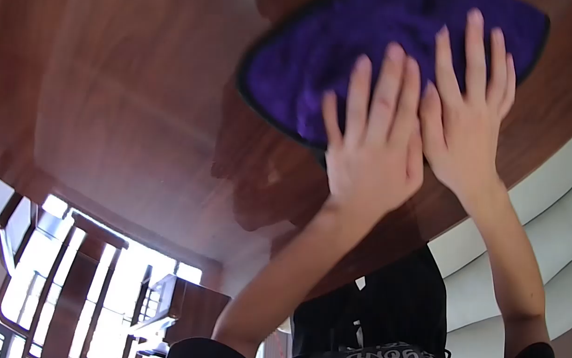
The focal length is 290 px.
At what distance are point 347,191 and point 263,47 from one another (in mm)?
157

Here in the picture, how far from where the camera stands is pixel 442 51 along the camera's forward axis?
20.3cm

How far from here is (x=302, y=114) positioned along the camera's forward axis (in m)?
0.25

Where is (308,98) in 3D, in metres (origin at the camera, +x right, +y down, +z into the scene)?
(0.019, -0.065, 0.227)

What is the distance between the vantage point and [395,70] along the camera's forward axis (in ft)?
0.71

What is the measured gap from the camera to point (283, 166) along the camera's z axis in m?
0.31

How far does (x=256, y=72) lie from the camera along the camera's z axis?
233 millimetres

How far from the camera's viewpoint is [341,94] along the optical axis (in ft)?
0.80

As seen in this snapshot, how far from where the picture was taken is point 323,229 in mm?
303

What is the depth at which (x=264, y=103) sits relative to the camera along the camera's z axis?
0.830 feet

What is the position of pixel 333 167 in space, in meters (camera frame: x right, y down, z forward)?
(0.048, -0.012, 0.284)

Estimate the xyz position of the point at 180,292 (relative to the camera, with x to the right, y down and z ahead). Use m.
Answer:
(-0.333, 0.363, 0.820)

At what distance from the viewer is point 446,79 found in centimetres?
21.6
